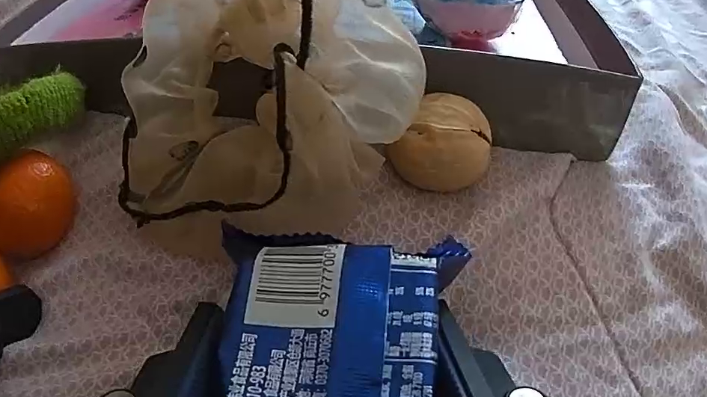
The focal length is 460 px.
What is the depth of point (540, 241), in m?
0.134
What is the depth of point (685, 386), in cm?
9.6
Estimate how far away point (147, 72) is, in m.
0.127
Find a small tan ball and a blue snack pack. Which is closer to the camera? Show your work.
Small tan ball: at (442, 152), depth ~ 13.6 cm
Blue snack pack: at (330, 327), depth ~ 9.7 cm
Comparison: 9.7 < 13.6
Answer: blue snack pack
